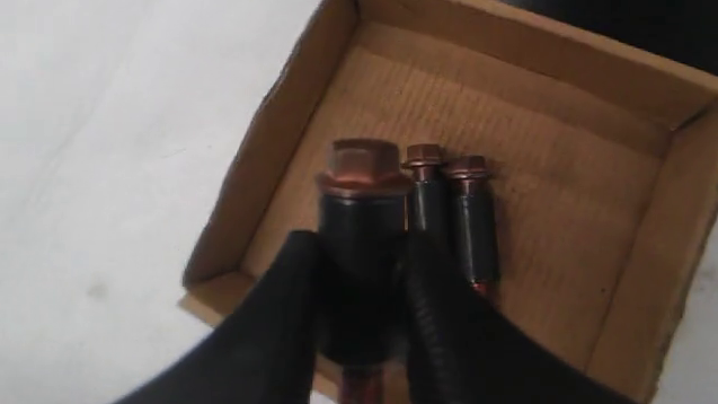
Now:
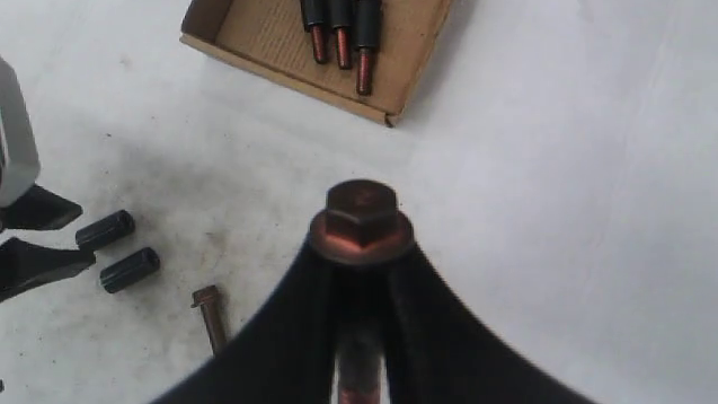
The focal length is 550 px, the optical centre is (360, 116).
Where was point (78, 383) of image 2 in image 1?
out of view
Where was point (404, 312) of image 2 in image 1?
on the gripper
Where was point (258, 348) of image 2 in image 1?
on the gripper
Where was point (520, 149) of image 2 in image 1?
out of view
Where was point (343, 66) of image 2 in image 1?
hidden
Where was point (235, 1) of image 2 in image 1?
[275, 200]
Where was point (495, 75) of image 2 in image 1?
out of view
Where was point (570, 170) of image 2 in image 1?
out of view
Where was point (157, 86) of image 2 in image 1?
[144, 339]
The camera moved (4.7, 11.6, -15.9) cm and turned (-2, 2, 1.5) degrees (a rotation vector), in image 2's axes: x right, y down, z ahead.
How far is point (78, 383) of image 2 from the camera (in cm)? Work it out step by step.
Same point in image 1: out of view, so can't triangulate
Estimated depth ≈ 37.4 cm
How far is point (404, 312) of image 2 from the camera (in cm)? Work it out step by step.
Same point in image 1: it moves with the camera, so can't triangulate
Estimated depth ≈ 8.6 cm
